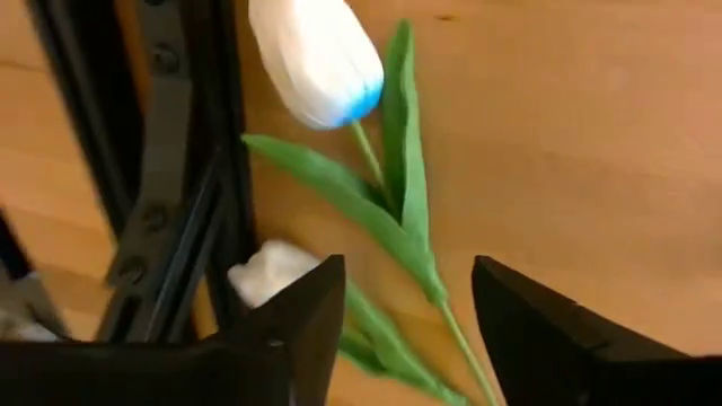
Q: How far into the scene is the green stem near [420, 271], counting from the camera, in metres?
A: It's 0.169 metres away.
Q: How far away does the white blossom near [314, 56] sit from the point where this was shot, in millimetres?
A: 113 millimetres.
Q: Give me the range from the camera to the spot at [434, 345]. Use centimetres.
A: It's 20.5 centimetres away.
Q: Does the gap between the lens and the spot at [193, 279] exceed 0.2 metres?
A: Nope.
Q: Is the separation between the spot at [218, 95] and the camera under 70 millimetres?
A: Nope.
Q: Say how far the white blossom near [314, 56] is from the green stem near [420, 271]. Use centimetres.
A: Roughly 10.3 centimetres.
